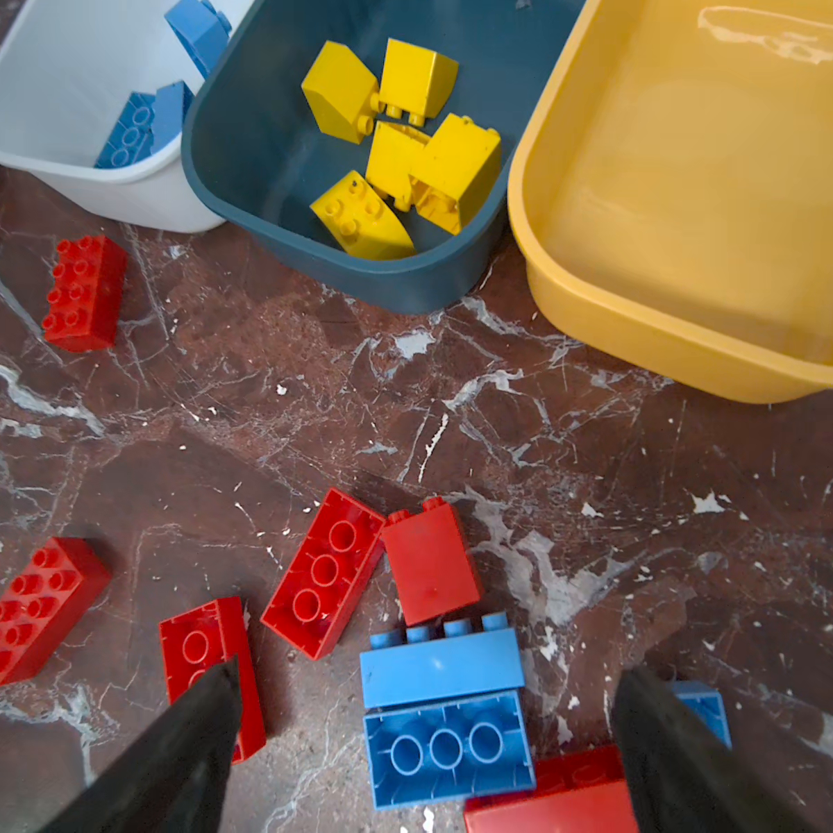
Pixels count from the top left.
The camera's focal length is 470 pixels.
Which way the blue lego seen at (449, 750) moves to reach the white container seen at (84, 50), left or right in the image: left.
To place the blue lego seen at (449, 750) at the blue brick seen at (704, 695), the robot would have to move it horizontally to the right in the image.
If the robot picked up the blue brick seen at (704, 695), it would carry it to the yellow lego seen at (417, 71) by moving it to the left in the frame.
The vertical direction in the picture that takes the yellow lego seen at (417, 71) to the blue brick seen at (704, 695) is down.
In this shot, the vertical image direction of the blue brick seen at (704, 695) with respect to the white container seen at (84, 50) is down.
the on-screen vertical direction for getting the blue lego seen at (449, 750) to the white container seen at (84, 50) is up
